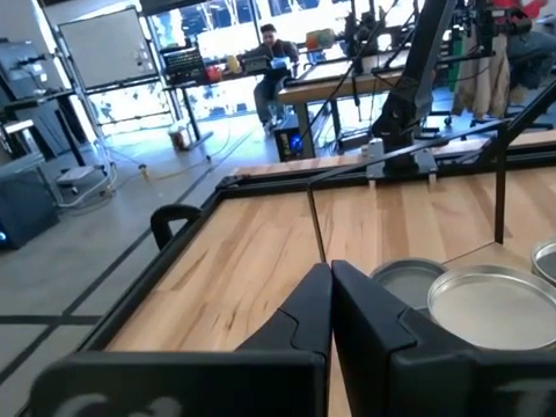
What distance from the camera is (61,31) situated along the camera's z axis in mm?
3964

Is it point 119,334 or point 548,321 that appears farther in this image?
point 119,334

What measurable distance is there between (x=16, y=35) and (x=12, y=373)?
377.4 cm

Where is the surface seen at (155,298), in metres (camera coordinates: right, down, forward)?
(-0.170, 0.125, 0.528)

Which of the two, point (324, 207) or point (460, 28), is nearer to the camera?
point (324, 207)

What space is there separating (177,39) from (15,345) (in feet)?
10.196

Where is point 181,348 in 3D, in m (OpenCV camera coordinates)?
(-0.110, 0.160, 0.431)

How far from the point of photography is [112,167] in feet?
13.532

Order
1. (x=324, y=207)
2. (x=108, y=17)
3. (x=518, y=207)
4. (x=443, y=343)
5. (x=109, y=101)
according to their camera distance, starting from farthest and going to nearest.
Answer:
(x=109, y=101)
(x=108, y=17)
(x=324, y=207)
(x=518, y=207)
(x=443, y=343)

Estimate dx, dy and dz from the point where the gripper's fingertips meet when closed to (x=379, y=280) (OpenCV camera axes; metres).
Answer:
(0.071, 0.041, 0.202)

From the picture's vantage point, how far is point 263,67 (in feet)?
11.514

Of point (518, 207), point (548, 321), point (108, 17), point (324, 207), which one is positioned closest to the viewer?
point (548, 321)

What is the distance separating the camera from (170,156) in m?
4.347

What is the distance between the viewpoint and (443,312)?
8.28 inches

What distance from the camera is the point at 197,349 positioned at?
42.7cm

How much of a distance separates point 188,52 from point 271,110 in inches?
38.79

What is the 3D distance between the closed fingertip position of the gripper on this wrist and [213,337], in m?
0.362

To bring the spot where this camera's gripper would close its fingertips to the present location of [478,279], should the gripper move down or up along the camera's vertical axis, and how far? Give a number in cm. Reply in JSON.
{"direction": "down", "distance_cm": 2.4}

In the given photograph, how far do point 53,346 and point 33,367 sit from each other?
0.389ft

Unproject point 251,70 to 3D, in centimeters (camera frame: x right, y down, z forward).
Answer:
(-24.2, -130.0, 354.4)

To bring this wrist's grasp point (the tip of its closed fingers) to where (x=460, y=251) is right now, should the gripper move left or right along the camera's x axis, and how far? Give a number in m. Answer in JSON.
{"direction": "right", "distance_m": 0.221}

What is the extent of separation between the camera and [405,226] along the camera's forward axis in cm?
55.6

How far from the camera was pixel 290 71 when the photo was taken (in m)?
3.502

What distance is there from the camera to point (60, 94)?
3.778 metres

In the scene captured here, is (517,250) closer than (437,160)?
Yes

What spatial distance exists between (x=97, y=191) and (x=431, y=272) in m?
3.962

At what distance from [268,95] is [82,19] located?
2116mm
